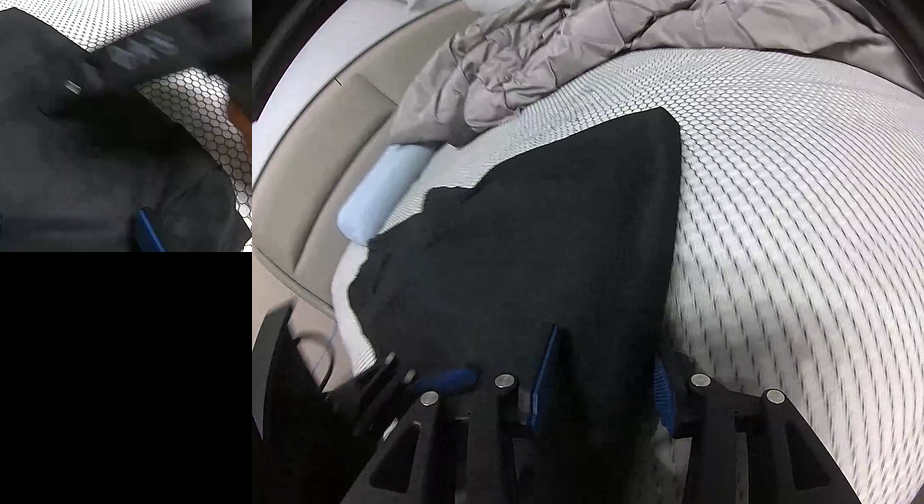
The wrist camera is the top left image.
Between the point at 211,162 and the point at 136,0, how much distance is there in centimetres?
35.5

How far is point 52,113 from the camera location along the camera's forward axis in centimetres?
16.0

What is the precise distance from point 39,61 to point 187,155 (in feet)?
0.464

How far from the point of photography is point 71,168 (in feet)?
0.448

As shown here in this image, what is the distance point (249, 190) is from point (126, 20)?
279 millimetres

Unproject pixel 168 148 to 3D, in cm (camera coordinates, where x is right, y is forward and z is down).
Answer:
(3.0, 16.6, 1.5)

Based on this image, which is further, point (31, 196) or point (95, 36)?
point (95, 36)

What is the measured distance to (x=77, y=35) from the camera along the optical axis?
28.3 centimetres

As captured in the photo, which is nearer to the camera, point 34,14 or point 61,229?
point 61,229

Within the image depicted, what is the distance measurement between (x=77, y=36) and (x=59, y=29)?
0.098 feet

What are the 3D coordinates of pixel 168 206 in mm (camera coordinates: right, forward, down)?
(27, 138, 47)

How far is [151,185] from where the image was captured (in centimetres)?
14.4

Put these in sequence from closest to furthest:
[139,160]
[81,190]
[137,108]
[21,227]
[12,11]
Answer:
[21,227], [81,190], [139,160], [137,108], [12,11]

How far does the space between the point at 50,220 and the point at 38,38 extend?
0.573ft

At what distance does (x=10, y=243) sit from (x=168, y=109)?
172 millimetres

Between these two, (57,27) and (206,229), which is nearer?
(206,229)

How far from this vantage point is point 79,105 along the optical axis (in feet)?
0.554

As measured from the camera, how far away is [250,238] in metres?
0.150

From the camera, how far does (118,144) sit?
6.17 inches

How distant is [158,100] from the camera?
0.227 metres

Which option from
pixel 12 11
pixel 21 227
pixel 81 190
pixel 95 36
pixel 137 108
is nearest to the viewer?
pixel 21 227

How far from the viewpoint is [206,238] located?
13.0 cm

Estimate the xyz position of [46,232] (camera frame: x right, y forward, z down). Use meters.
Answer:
(-0.038, 0.107, 0.053)
